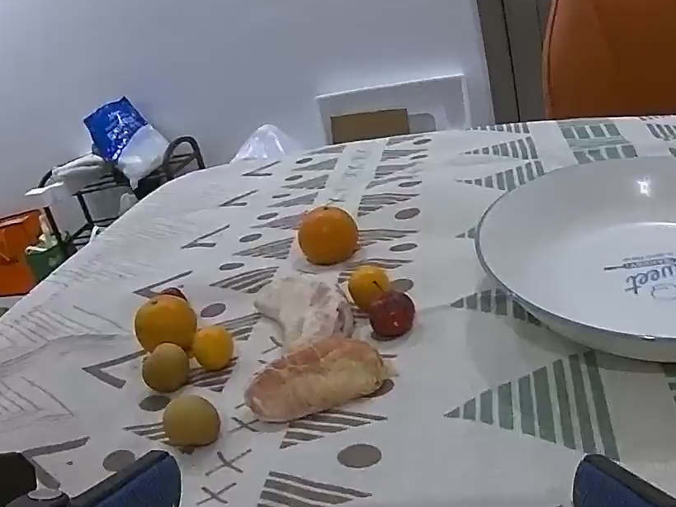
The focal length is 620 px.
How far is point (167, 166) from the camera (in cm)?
187.5
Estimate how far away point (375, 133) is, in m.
1.835
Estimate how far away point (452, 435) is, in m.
0.262
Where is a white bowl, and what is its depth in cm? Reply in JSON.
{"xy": [655, 258], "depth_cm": 33.8}
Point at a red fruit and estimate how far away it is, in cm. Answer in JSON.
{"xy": [394, 310], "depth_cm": 33.2}
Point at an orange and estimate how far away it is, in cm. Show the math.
Location: (330, 236)
Endpoints: (298, 242), (358, 228)
Span in the image = √((358 - 298)² + (242 - 228)²) = 62 px
True span ≈ 4.2 cm
Distance = focal length × true span / span in the image = 620 × 4.2 / 62 = 42.0 cm
